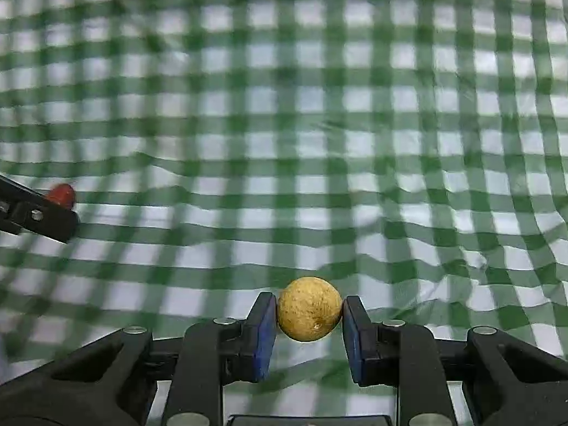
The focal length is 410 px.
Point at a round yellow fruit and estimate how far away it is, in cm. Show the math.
Location: (309, 305)
Edges: (307, 341), (310, 276)
Span in pixels = sqrt((310 - 307)^2 + (341 - 276)^2) = 65 px
Actual span: about 2.2 cm
Distance from the camera = focal length * actual span / span in pixels = 410 * 2.2 / 65 = 13.9 cm
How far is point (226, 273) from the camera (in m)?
0.392
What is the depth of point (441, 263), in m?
0.393
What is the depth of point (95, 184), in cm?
50.5
